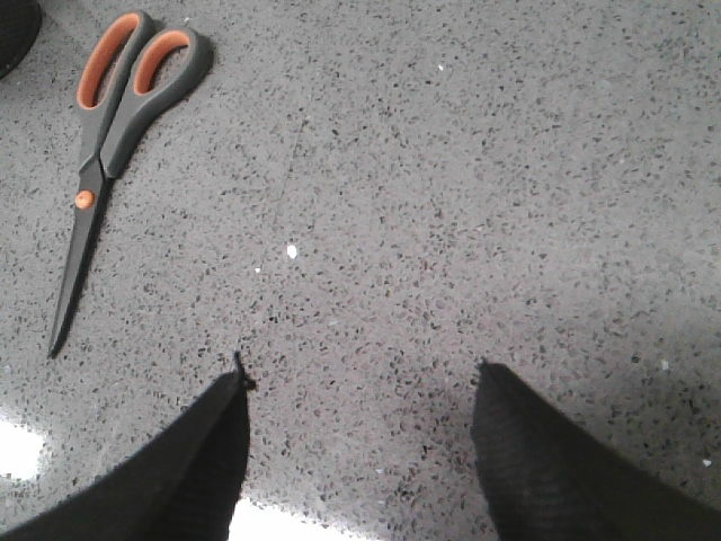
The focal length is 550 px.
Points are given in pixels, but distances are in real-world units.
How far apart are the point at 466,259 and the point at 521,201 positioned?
33mm

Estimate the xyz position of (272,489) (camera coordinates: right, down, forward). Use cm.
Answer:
(-3.5, 8.8, 21.2)

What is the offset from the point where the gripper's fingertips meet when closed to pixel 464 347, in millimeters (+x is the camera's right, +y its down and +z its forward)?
(38, 2, 94)

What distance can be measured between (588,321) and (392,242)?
83 mm

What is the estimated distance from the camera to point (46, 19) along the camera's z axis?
374 mm

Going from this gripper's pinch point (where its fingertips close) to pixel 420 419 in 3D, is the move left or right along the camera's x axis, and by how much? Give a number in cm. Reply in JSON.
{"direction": "right", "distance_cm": 2.0}

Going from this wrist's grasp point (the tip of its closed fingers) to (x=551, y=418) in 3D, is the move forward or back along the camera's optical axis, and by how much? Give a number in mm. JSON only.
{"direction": "back", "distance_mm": 27}

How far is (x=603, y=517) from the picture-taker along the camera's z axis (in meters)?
0.065

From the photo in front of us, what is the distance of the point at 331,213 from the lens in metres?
0.251

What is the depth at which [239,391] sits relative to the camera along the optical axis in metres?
0.107

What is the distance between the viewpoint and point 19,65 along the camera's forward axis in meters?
0.363

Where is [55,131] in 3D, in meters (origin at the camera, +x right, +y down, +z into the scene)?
(-0.182, -0.075, 0.328)

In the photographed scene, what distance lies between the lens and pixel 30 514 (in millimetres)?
239

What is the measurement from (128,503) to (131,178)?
0.255 meters

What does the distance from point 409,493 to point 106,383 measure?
146 mm

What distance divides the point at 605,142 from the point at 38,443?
278 mm

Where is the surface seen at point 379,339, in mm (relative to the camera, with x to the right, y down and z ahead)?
(6, 33, 222)

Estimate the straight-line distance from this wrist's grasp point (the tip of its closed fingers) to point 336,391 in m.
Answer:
0.105

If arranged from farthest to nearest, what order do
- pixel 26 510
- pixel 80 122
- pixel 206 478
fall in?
pixel 80 122, pixel 26 510, pixel 206 478

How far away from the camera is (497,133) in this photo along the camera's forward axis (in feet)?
0.792

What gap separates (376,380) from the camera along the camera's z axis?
0.709 feet

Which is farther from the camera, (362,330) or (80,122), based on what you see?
(80,122)

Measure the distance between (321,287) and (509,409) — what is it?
0.150 meters

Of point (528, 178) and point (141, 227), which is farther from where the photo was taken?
point (141, 227)

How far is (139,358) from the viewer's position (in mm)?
251

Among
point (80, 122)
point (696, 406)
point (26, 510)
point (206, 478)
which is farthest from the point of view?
point (80, 122)

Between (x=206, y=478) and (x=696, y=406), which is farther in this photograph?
(x=696, y=406)
